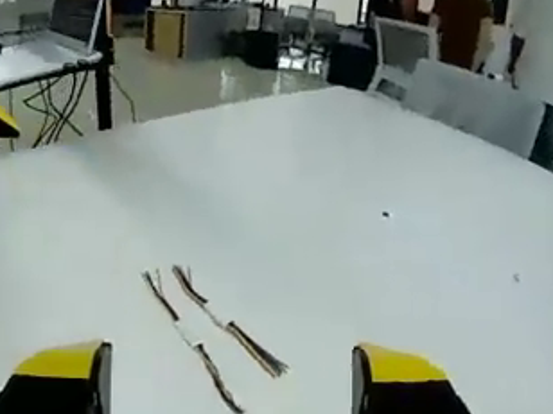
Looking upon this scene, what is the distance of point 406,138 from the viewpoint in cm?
84.2

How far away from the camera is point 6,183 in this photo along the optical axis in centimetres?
47.2

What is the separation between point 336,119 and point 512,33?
6.995 ft

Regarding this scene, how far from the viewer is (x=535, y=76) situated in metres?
1.88

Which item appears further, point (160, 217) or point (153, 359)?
point (160, 217)

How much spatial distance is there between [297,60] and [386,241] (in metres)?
4.79

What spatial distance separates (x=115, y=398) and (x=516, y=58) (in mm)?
2770

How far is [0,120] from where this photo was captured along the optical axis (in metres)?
0.25

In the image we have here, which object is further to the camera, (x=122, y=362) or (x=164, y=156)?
(x=164, y=156)

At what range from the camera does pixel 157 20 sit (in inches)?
177.30

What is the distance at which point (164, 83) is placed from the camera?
138.94 inches

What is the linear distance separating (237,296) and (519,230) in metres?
0.49

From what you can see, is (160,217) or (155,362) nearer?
(155,362)

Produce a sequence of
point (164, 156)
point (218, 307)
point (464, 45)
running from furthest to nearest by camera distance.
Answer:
point (464, 45) > point (164, 156) > point (218, 307)

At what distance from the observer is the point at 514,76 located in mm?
2108

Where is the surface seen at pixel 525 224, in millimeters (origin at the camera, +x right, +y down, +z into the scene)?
(441, 38, 565)

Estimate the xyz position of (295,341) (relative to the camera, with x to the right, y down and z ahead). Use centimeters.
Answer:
(1.9, 12.1, 32.7)

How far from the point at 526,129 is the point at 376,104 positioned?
46.8cm

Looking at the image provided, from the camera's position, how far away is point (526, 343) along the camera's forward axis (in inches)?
13.34

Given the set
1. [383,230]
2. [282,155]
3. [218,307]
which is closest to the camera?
[218,307]

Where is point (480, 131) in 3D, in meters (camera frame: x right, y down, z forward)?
(0.614, -0.210, 1.001)

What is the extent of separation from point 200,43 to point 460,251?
485.9 centimetres

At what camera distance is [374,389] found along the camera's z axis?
8.8 cm
